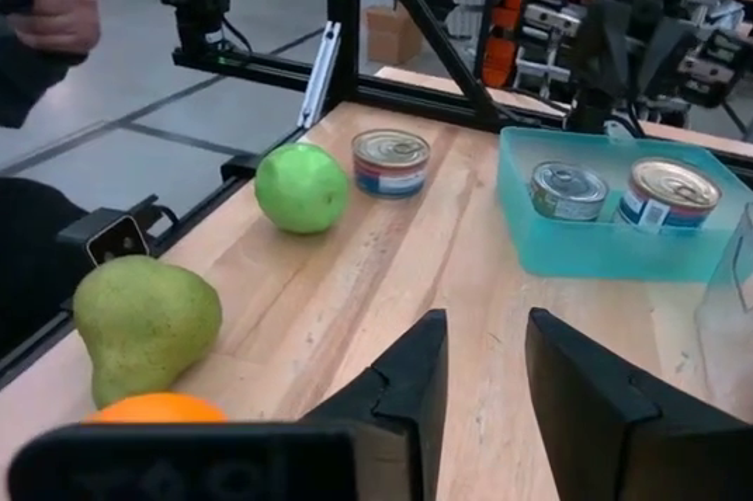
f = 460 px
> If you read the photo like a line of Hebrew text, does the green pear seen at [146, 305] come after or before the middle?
after
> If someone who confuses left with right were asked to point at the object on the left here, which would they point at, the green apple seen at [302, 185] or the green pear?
the green apple
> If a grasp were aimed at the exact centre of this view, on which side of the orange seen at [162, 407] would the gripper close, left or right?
right
